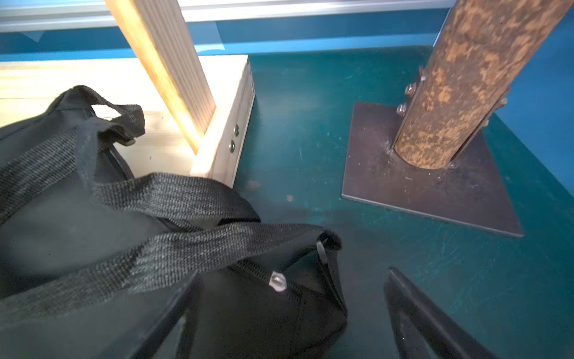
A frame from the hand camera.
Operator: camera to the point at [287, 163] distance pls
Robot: 22.7 cm
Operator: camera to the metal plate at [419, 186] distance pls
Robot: 20.0 cm
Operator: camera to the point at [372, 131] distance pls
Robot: 24.9 cm
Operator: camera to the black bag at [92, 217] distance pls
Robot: 11.8 cm
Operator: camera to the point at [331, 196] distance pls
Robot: 20.0 cm
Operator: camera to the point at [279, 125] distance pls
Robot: 26.5 cm
